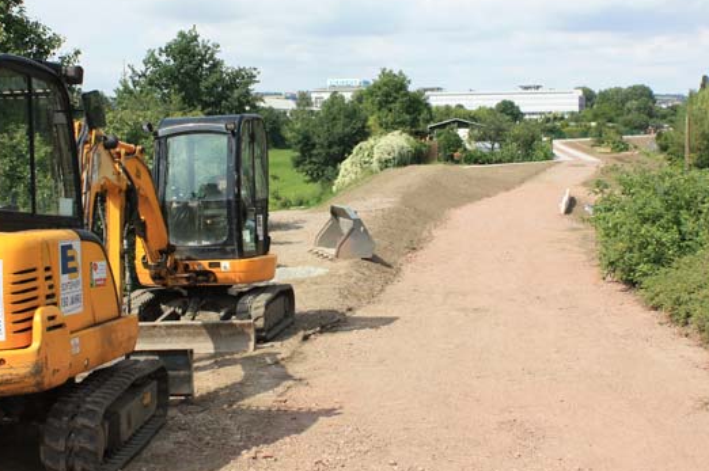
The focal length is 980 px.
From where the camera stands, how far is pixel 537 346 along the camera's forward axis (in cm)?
1215

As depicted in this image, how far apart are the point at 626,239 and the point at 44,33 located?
32.4 feet

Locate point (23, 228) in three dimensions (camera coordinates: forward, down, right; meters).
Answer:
(6.51, -0.04, -2.22)

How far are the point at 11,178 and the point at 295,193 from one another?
40.4m

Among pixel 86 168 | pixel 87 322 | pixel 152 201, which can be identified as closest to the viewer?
pixel 87 322

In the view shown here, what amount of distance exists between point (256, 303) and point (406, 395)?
114 inches

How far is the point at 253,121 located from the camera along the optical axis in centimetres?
1206

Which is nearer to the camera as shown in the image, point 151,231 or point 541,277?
point 151,231

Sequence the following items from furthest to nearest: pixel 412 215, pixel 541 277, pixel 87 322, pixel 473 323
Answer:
pixel 412 215 → pixel 541 277 → pixel 473 323 → pixel 87 322

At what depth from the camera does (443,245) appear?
23.0 meters

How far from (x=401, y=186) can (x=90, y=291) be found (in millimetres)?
24691

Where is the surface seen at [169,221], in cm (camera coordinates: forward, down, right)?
(1187, -16, -225)

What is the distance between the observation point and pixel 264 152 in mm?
12470

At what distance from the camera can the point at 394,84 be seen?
69481mm

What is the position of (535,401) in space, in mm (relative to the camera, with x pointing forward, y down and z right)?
(9435, 1555, 1701)

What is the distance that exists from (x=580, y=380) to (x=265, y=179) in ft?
15.2

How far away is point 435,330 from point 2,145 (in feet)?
26.2

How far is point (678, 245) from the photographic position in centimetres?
1506

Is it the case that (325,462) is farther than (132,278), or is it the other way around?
(132,278)

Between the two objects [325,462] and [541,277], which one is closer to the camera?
[325,462]

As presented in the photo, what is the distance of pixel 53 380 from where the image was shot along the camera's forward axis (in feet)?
20.4

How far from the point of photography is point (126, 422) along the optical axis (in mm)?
7277

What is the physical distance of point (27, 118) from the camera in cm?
667
